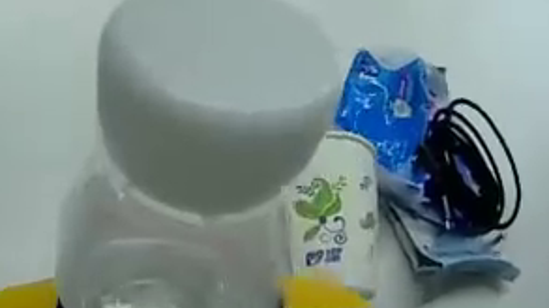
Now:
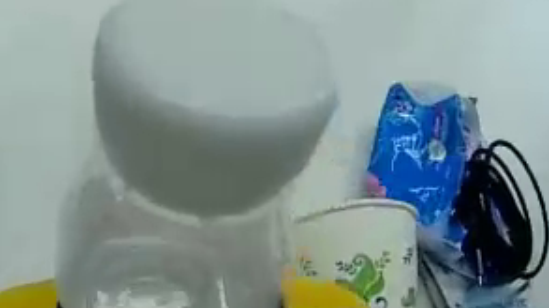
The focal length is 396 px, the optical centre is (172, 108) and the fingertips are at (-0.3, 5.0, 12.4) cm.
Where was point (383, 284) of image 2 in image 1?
[340, 205]
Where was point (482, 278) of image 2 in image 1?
[450, 223]
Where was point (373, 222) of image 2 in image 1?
[331, 153]
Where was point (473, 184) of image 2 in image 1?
[438, 140]
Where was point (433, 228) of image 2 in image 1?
[397, 174]
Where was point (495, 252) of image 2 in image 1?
[464, 202]
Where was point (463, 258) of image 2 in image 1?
[428, 202]
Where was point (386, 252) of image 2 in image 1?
[343, 177]
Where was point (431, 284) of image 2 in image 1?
[398, 226]
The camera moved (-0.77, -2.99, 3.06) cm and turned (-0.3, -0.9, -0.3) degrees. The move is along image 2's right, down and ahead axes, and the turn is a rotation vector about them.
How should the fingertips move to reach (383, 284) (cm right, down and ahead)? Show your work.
Same point in image 1: (340, 205)
Lens distortion: too large to triangulate
Estimated depth ~ 14.1 cm
Right of the camera ~ 9.1 cm
Down from the camera ~ 7.6 cm
Offset = (right, down, depth) - fingertips = (9.1, 7.6, 14.1) - (-0.3, 5.0, 12.4) = (9.4, 2.6, 1.7) cm
Would the fingertips close on that exact spot? no
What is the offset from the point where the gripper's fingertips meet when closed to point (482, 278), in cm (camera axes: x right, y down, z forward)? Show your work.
Same point in image 1: (450, 223)
Lens distortion: too large to triangulate
Estimated depth ~ 17.2 cm
Right of the camera ~ 19.2 cm
Down from the camera ~ 10.5 cm
Offset = (right, down, depth) - fingertips = (19.2, 10.5, 17.2) - (-0.3, 5.0, 12.4) = (19.5, 5.5, 4.8) cm
Would the fingertips close on that exact spot? no
